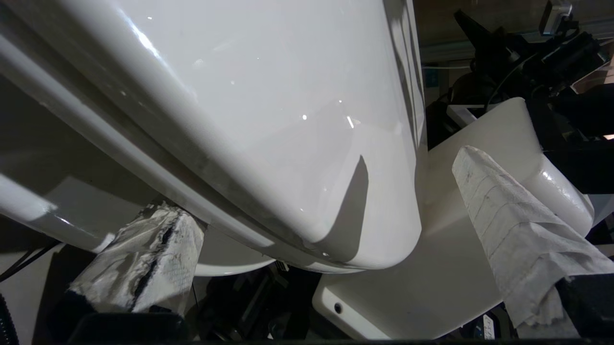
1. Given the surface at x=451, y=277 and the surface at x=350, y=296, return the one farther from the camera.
the surface at x=350, y=296
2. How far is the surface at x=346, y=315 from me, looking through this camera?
33.8cm
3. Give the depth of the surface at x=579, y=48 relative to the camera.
50.3cm
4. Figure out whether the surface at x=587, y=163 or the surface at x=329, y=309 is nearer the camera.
the surface at x=587, y=163
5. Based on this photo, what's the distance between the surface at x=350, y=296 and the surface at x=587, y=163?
23.8cm
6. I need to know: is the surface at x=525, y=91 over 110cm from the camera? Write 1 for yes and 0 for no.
0
